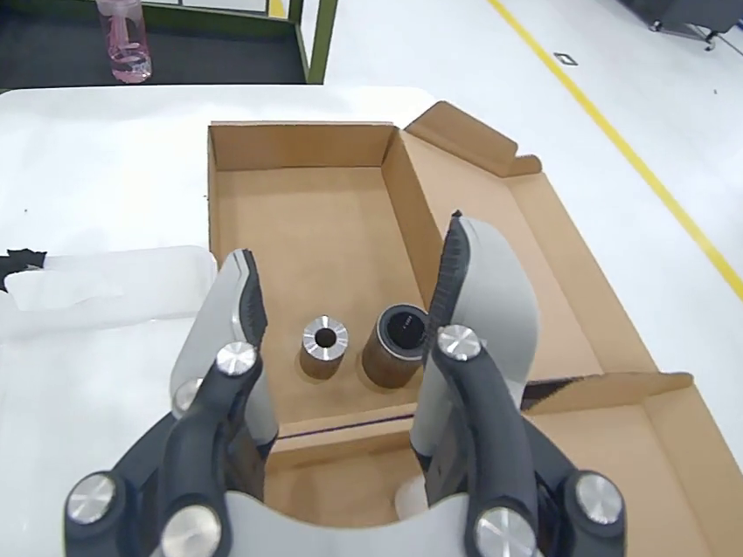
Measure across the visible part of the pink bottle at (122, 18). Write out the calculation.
Real span ≈ 7.7 cm
Endpoints: (101, 24), (143, 14)
Span in pixels = √((143 - 101)² + (24 - 14)²) = 43 px
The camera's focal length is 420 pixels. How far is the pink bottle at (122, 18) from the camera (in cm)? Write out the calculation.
Distance from the camera = focal length · real span / span in pixels = 420 · 7.7 / 43 = 75.2 cm
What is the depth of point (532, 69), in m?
2.10
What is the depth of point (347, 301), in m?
0.43
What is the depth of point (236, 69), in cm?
90.5
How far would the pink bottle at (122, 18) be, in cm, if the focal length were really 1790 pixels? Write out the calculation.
Distance from the camera = focal length · real span / span in pixels = 1790 · 7.7 / 43 = 320.5 cm
